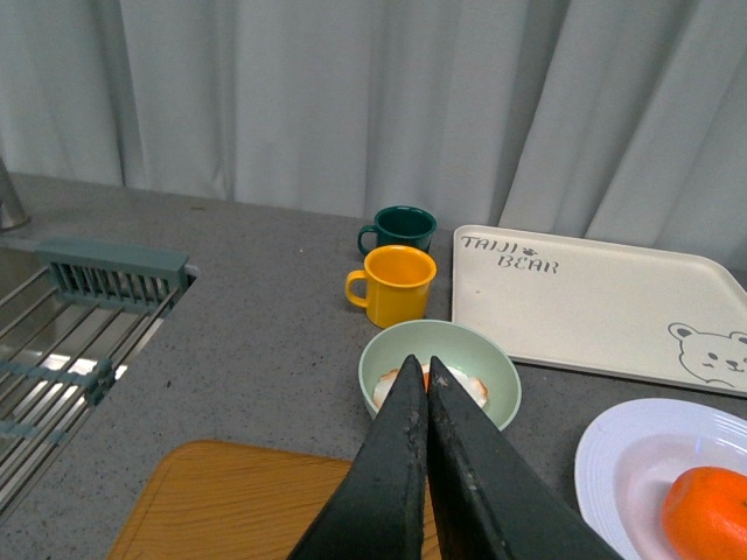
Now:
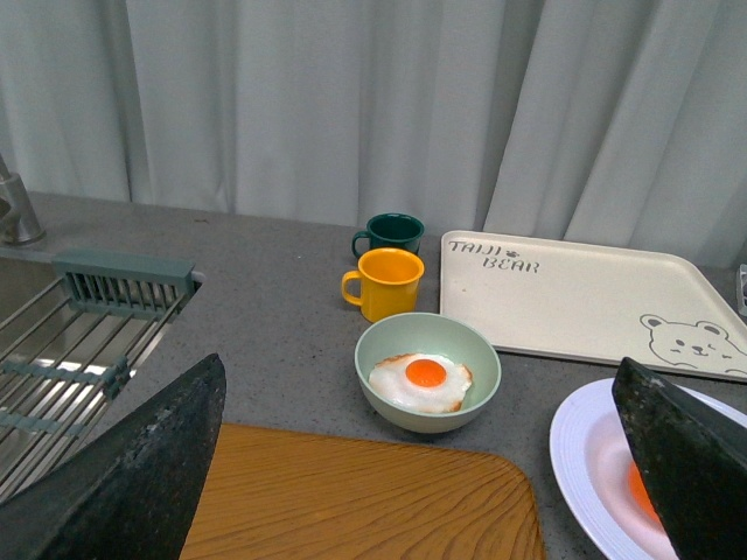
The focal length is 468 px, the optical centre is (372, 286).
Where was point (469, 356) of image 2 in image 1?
[485, 369]
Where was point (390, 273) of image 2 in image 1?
[399, 274]
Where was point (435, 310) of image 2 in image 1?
[447, 314]
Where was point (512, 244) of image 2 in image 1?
[530, 241]
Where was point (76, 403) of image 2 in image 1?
[57, 406]
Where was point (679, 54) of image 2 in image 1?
[728, 35]
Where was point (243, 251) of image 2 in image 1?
[241, 243]
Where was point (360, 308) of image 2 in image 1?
[365, 310]
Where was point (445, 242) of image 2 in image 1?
[457, 237]
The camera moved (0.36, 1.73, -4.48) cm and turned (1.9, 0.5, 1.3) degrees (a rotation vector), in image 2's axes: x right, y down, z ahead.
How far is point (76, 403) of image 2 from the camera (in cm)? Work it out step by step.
Match in image 1: (57, 406)
Lens distortion: small
Corrected for the turn = (57, 406) rotated by (-1.9, -0.5, -1.3) degrees = (51, 431)
Parallax in y = 431 - 403 = 28 px
Pixels from centre = 431 - 286 = 145 px
Depth = (focal length * move down - pixels from centre * move ahead) / parallax = (468 * 1.73 - 145 * (-4.48)) / 28 = (809.64 - (-649.6)) / 28 = 1459.24 / 28 = 52.1 cm
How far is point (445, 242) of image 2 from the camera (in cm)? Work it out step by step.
Match in image 1: (457, 237)
Lens distortion: small
Corrected for the turn = (457, 237) rotated by (-1.9, -0.5, -1.3) degrees = (452, 251)
Parallax in y = 251 - 242 = 9 px, too small to triangulate
Depth by eye: about 72.3 cm
